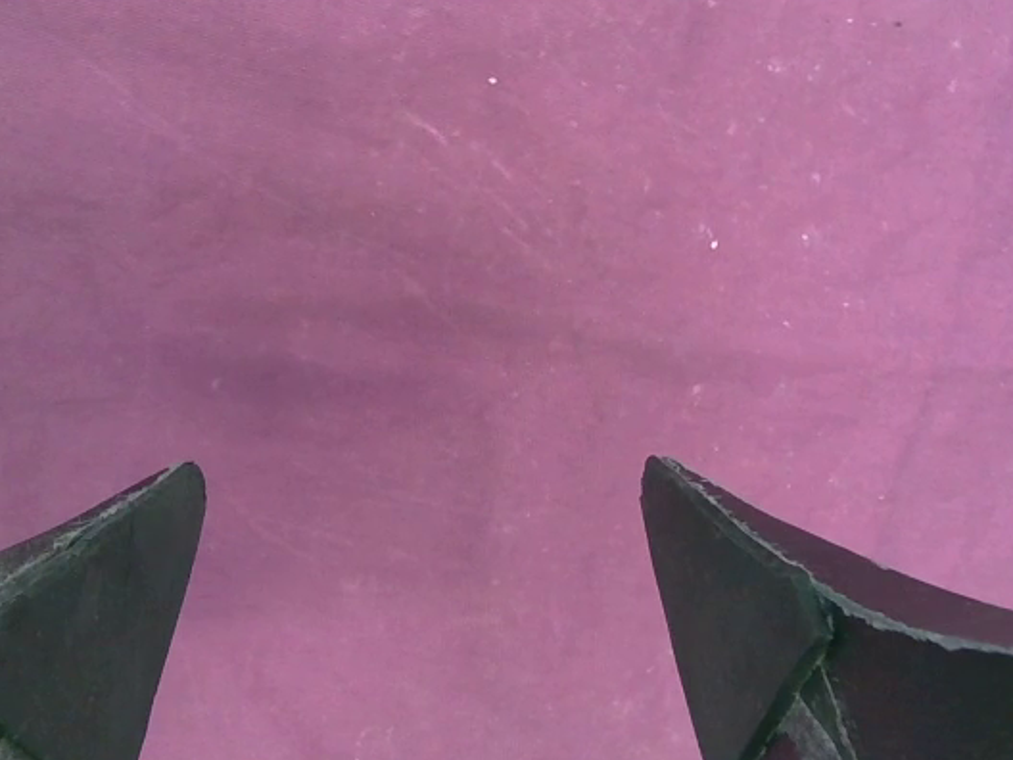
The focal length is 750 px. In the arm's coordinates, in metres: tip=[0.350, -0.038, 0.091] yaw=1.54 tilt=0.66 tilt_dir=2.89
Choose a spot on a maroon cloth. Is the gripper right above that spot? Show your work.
Maroon cloth: at (411, 204)
Spot straight below the gripper: (391, 379)
Gap right in the image: about 0.006 m
Gap up in the image: about 0.050 m
Image right, in the arm's axes = (cos(yaw), sin(yaw)) = (cos(1.54), sin(1.54)) = (0.031, 1.000)
Image up, in the arm's axes = (-sin(yaw), cos(yaw)) = (-1.000, 0.031)
Move = gap right * image right + gap up * image up = 0.006 * (0.031, 1.000) + 0.050 * (-1.000, 0.031) = (-0.050, 0.008) m
New position = tip + move = (0.350, -0.038) + (-0.050, 0.008) = (0.300, -0.030) m
Distance to move = sqrt((-0.050)^2 + 0.008^2) = 0.051 m
Lined up (within 0.02 m)? 0.051 >= 0.02, so no
